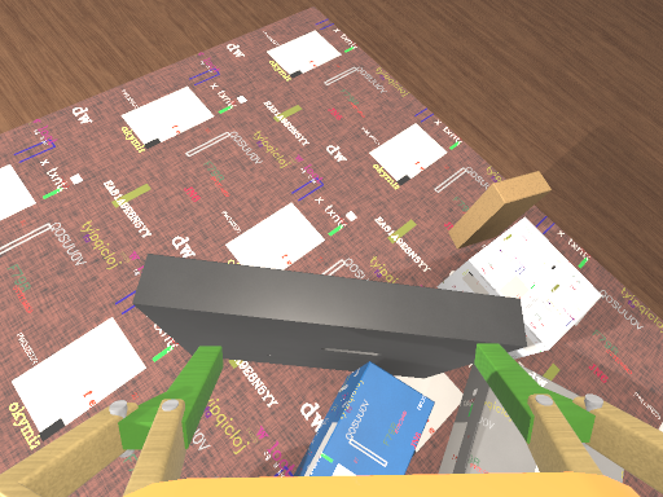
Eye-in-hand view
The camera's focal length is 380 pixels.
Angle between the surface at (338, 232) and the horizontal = 0 degrees
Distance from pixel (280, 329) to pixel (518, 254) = 22 cm
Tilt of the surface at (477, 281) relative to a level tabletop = 89 degrees
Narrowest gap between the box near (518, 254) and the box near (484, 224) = 1 cm
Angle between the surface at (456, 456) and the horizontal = 90 degrees
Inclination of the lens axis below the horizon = 64 degrees
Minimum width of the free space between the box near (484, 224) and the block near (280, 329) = 11 cm
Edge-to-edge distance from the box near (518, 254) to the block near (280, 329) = 5 cm
